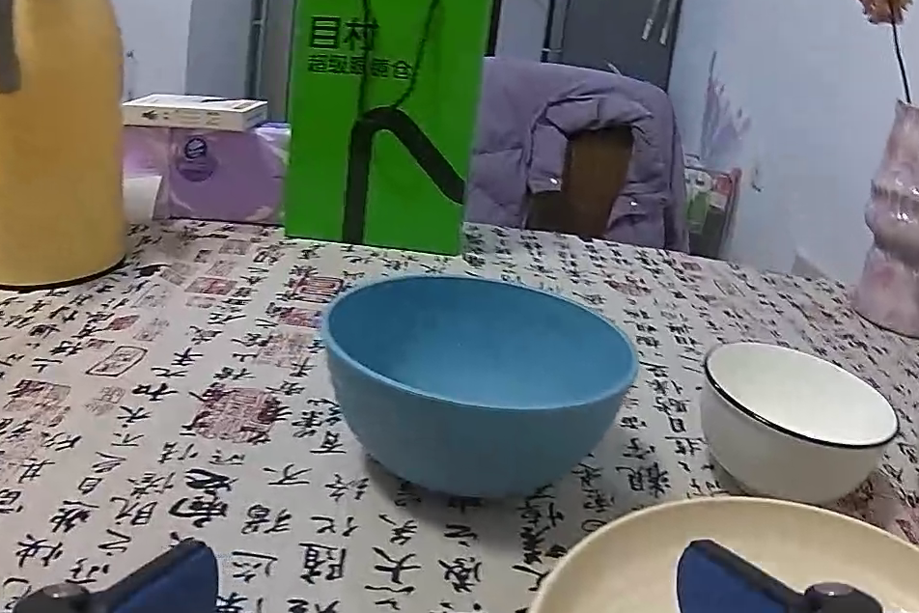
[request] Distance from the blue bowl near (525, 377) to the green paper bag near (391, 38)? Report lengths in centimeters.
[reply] 39.0 cm
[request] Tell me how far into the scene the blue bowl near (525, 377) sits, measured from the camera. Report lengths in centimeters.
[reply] 40.8 cm
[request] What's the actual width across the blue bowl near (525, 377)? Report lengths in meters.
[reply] 0.126 m
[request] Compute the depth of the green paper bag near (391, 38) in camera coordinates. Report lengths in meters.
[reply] 0.620 m
